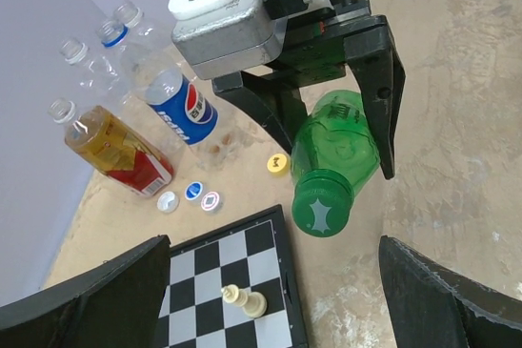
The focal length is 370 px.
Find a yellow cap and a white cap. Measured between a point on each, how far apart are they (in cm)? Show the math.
Yellow cap: at (278, 164), depth ≈ 48.2 cm
White cap: at (72, 50), depth ≈ 45.9 cm
Offset across the image ≈ 29.3 cm
Depth offset = 48.2 − 45.9 = 2.3 cm
Total distance = √(offset across the image² + depth offset²) = √(29.3² + 2.3²) = 29.4 cm
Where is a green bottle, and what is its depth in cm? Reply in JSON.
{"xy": [335, 154], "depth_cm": 21.3}
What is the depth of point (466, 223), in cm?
36.0
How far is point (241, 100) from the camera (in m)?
0.224
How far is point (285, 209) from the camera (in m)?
0.455
